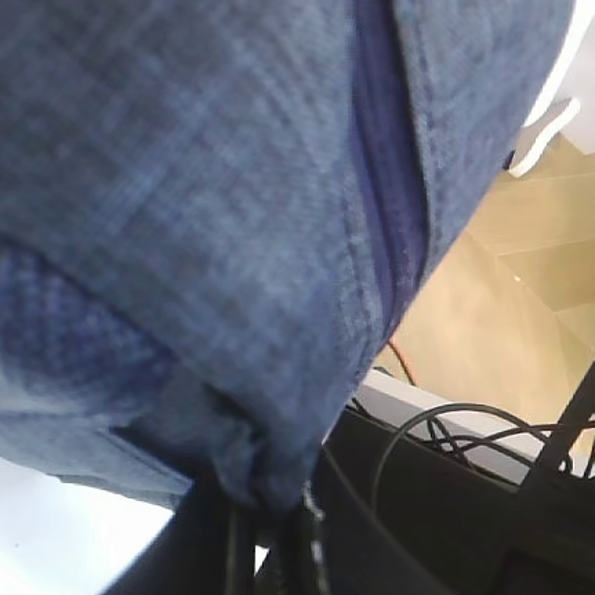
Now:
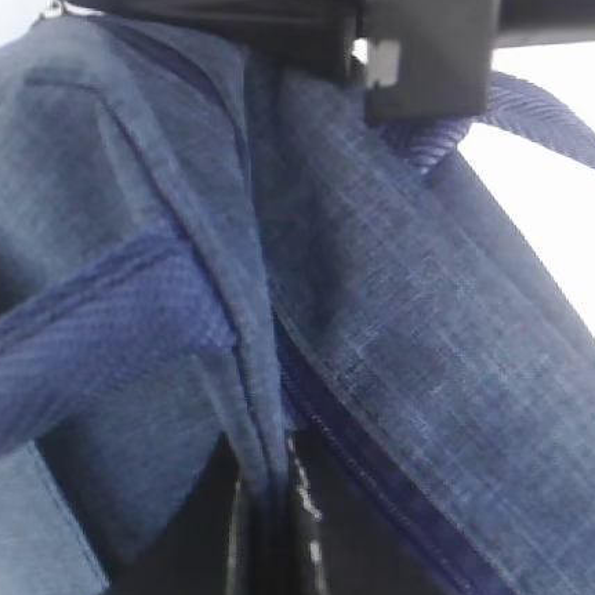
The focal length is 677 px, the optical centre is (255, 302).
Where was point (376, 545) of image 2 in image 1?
on the gripper
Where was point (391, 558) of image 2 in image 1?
on the gripper
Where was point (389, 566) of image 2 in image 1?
on the gripper
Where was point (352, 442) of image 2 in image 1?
moved
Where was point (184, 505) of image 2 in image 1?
on the gripper
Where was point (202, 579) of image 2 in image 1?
on the gripper
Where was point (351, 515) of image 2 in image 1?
on the gripper
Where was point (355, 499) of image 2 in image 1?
on the gripper
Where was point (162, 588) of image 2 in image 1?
on the gripper
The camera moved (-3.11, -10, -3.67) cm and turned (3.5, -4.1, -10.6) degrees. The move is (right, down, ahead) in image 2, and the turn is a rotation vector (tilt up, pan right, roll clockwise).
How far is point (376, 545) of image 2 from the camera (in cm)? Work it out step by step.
Same point in image 1: it moves with the camera, so can't triangulate
Depth ≈ 8.1 cm
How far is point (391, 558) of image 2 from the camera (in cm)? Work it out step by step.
Same point in image 1: it moves with the camera, so can't triangulate
Depth ≈ 7.8 cm
